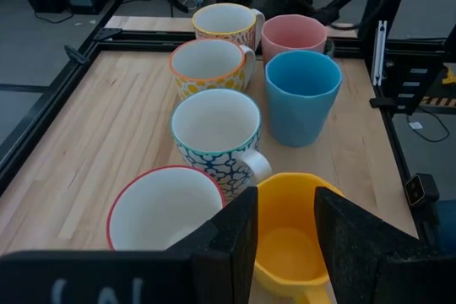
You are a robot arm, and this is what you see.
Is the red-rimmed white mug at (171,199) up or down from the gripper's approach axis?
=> Down.
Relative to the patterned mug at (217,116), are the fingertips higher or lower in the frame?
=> Lower.
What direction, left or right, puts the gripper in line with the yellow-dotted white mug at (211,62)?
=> Left.
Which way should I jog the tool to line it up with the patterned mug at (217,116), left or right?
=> Left.
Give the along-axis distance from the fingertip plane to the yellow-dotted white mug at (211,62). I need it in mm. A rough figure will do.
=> Approx. 264 mm.
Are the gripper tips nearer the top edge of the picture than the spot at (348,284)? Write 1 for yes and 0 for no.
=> 1.
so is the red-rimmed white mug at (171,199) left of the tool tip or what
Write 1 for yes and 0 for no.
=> 1
